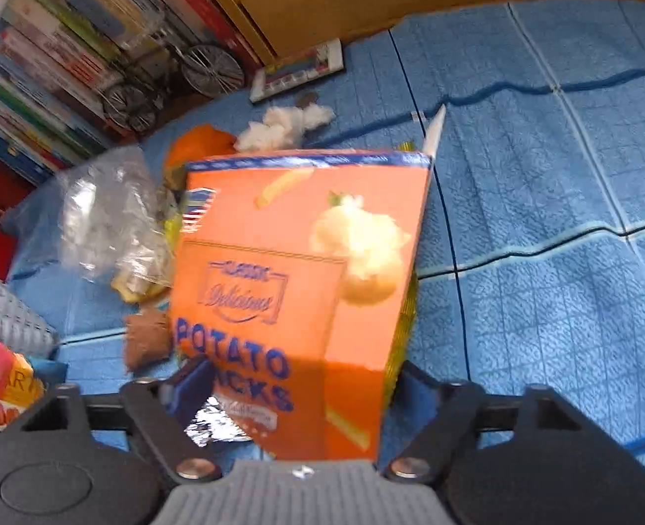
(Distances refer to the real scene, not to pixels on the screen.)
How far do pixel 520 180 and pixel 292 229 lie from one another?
13.0cm

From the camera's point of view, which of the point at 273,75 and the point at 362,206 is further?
the point at 273,75

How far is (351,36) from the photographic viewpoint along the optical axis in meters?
0.279

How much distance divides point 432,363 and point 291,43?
0.284 meters

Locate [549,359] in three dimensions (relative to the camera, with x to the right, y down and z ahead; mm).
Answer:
(104, 43, 142)

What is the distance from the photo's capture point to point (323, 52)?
11.09 inches

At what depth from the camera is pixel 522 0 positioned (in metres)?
0.222

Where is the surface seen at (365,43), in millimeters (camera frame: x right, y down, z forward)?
(38, -184, 271)

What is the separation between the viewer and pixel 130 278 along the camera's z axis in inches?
9.35

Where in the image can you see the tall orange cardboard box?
(309, 274)

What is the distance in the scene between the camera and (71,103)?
1.091ft

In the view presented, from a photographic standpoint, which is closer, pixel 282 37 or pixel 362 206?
pixel 362 206

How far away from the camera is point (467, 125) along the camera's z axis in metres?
0.204

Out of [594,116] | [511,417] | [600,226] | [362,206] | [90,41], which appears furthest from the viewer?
[90,41]

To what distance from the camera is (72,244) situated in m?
0.251

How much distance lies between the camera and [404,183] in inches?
5.03

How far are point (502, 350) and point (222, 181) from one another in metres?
0.160

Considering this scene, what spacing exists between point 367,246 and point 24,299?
466 mm
